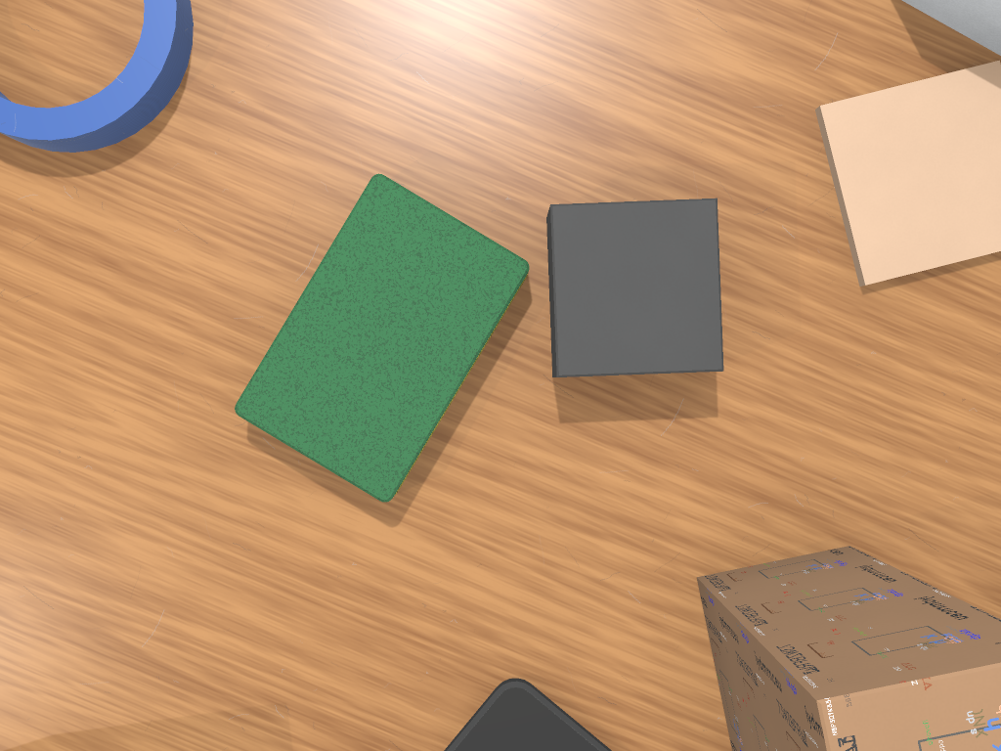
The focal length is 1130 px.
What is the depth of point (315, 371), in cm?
43.4
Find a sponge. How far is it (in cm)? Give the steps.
Position in the image: (382, 337)
Endpoints: (310, 458), (454, 218)
Apparent size = sqrt((454 - 310)^2 + (458 - 218)^2) = 280 px
True size: about 10.7 cm
Distance = focal length * true size / apparent size = 1130 * 10.7 / 280 = 43.2 cm
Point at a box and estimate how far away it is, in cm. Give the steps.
Position in the image: (634, 287)
Endpoints: (631, 202), (638, 374)
Apparent size = sqrt((638 - 631)^2 + (374 - 202)^2) = 172 px
True size: about 6.4 cm
Distance = focal length * true size / apparent size = 1130 * 6.4 / 172 = 42.0 cm
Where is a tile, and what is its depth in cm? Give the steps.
Position in the image: (918, 171)
Endpoints: (907, 84), (952, 262)
Apparent size = sqrt((952 - 907)^2 + (262 - 84)^2) = 184 px
True size: about 7.4 cm
Distance = focal length * true size / apparent size = 1130 * 7.4 / 184 = 45.4 cm
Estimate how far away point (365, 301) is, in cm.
43.4
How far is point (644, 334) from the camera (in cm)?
42.2
